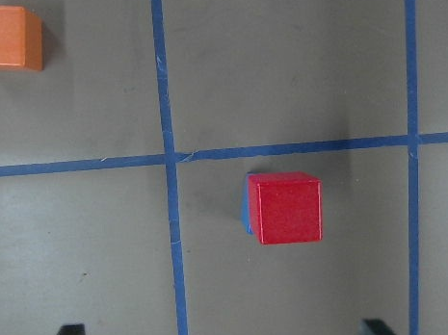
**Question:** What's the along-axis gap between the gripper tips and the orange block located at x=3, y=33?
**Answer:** 226 mm.

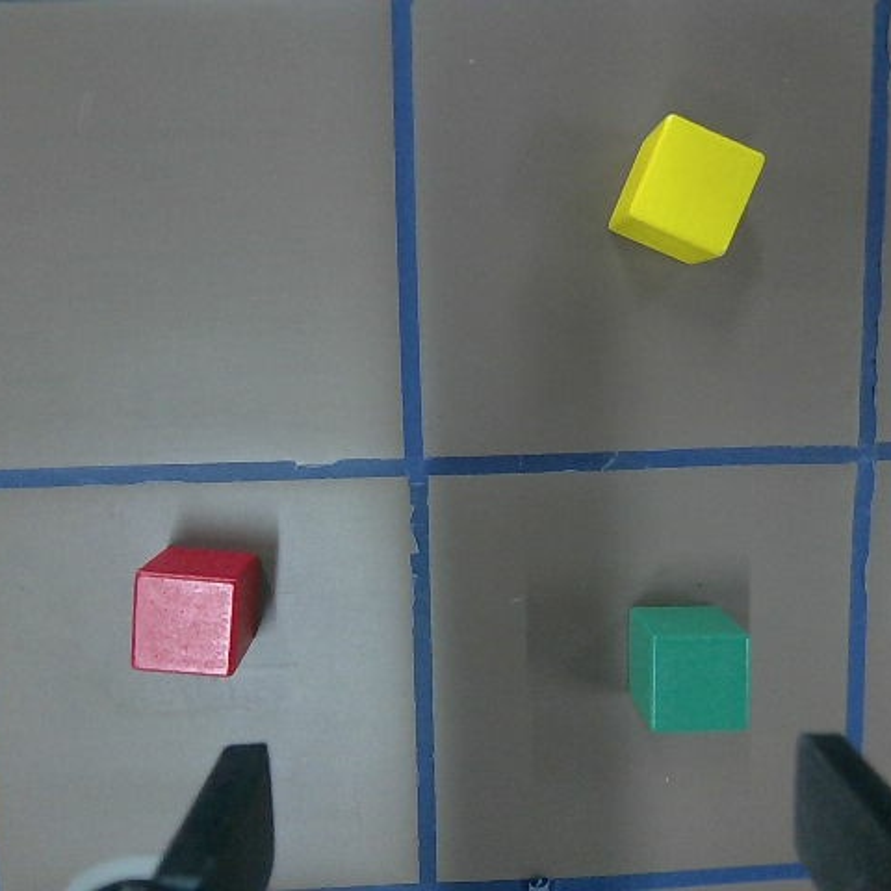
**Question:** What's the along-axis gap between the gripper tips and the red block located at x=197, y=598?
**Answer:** 239 mm.

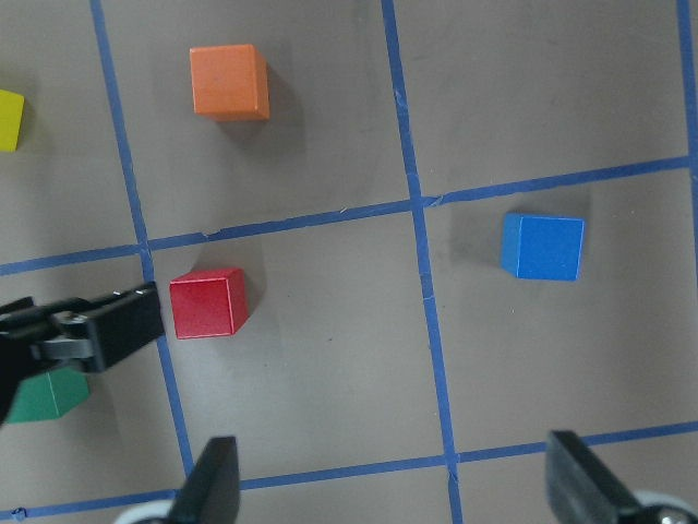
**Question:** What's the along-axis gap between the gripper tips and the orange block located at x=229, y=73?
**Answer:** 240 mm.

